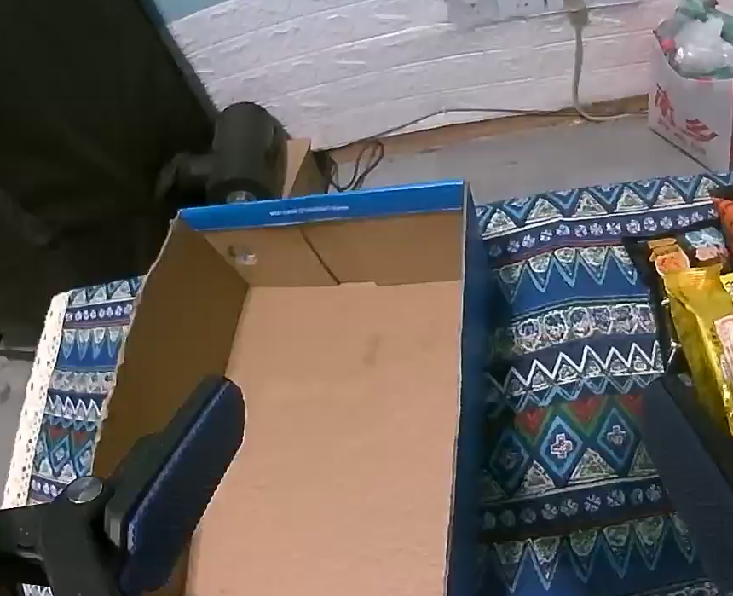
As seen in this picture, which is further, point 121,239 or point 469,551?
point 121,239

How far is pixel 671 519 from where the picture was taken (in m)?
0.264

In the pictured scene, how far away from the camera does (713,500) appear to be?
2.73 inches

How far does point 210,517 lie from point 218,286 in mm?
192

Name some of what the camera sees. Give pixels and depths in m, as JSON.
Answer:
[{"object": "patterned cloth", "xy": [562, 390], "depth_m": 0.326}, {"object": "cardboard box", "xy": [306, 409], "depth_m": 0.397}]

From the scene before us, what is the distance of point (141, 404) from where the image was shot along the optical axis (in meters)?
0.342

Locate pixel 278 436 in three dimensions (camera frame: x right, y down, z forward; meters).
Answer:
(-0.070, 0.108, 0.393)

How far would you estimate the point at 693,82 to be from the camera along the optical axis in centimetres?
61.8

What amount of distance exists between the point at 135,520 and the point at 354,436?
0.308m

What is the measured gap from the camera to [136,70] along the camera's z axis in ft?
2.509

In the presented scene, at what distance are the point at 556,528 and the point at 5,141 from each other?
70.6 centimetres

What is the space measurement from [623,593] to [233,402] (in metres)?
0.265

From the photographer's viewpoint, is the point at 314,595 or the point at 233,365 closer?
the point at 314,595

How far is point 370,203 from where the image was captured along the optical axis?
343 millimetres

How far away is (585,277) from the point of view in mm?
361

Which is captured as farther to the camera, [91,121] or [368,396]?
[91,121]

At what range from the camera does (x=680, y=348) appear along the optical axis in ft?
0.989

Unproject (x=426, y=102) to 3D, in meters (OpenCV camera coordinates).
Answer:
(0.113, -0.379, 0.965)
